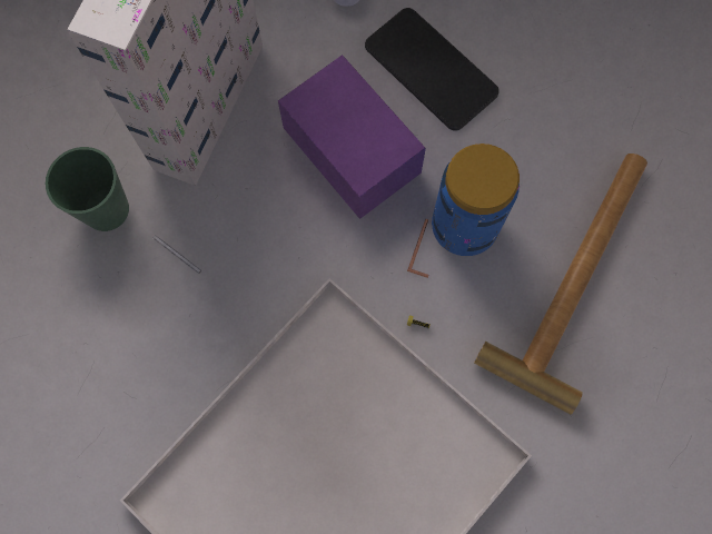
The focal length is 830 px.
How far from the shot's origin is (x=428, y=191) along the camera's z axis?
94.3 cm

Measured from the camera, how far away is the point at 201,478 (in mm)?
853

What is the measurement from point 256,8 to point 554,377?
0.562 meters

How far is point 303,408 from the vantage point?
34.37 inches

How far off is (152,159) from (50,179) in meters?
0.114

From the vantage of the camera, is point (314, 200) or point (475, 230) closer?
point (475, 230)

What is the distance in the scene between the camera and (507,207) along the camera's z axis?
0.802m

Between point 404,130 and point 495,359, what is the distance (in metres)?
0.260

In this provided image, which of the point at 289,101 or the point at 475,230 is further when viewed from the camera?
the point at 289,101

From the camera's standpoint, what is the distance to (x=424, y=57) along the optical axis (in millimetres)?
982

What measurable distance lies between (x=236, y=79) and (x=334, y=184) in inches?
6.64

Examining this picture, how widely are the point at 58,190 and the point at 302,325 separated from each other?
30.0 centimetres

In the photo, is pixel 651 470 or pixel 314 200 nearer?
pixel 651 470

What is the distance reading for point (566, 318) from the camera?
0.878m

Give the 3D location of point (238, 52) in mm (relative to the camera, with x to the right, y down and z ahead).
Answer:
(-132, -241, 922)

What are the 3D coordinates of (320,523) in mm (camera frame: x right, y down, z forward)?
(-36, 261, 841)

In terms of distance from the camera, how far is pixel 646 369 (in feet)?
2.906

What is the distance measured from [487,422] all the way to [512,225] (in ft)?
0.727

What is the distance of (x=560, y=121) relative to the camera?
966 millimetres

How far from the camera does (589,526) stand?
84.2 cm

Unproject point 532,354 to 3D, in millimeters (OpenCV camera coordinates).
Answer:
(183, 91, 867)
